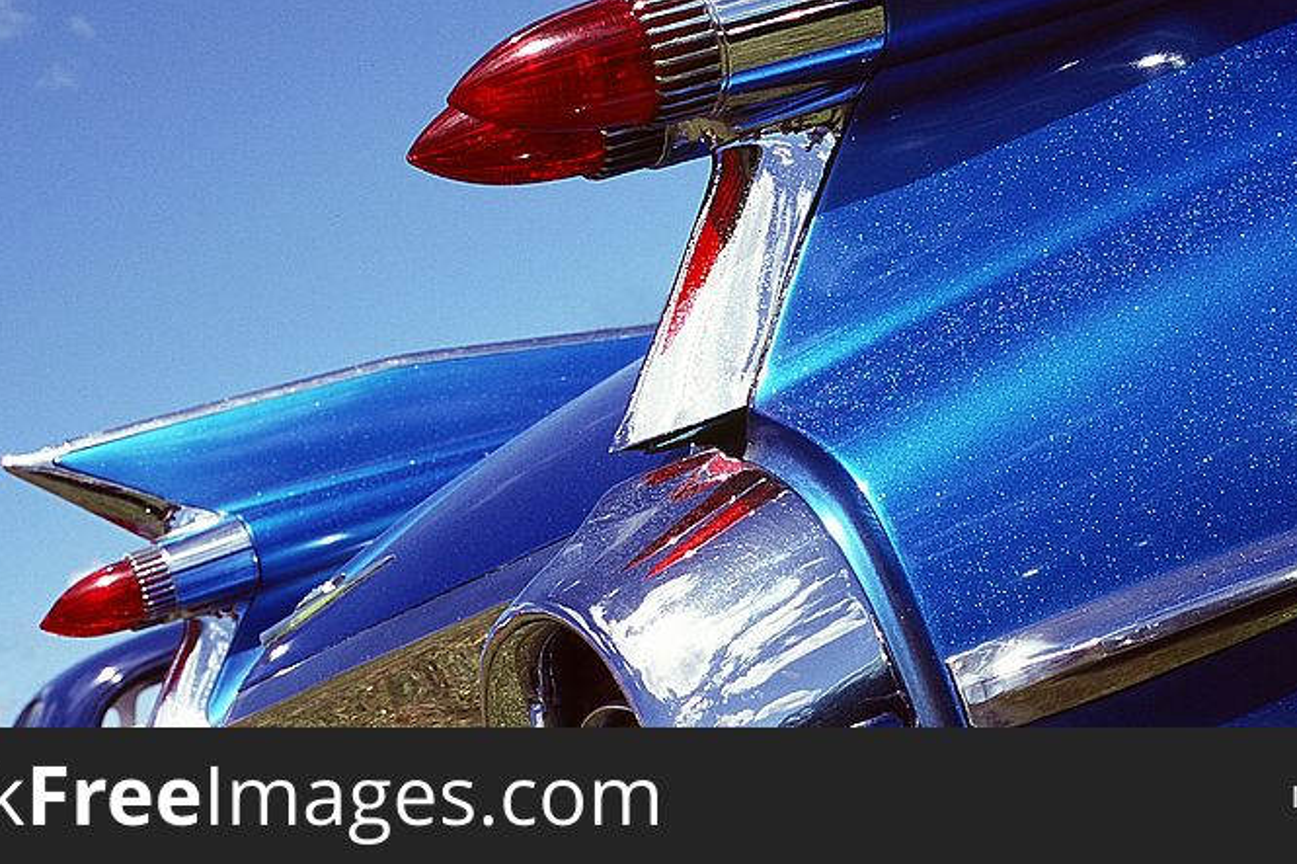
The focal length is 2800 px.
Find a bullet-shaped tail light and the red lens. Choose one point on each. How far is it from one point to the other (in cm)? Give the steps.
Bullet-shaped tail light: at (666, 63), depth ≈ 136.8 cm
Red lens: at (566, 73), depth ≈ 136.0 cm
Gap across the image ≈ 4.9 cm
Depth gap = 136.8 - 136.0 = 0.8 cm
Distance = sqrt(gap across the image^2 + depth gap^2) = sqrt(4.9^2 + 0.8^2) = 5.0 cm
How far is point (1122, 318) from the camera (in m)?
1.39
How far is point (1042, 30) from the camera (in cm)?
146.8
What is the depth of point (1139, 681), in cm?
131.2
